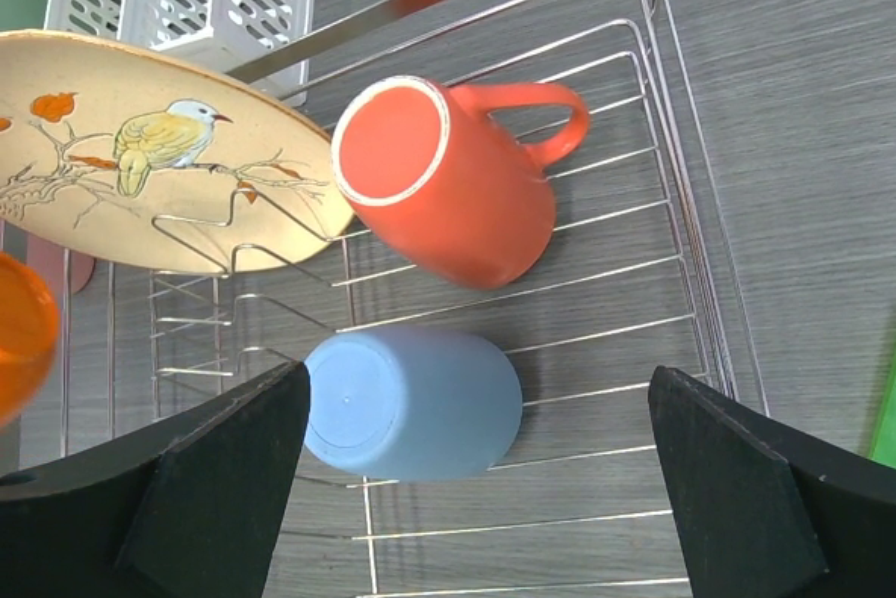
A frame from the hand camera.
If the bird-patterned plate at (143, 158) were pushed to the right in the image, would it end up nearer the photo's centre? Answer: Yes
To get the bird-patterned plate at (143, 158) out of the picture by the shortest sideways route, do I slide it left or right? Answer: Left
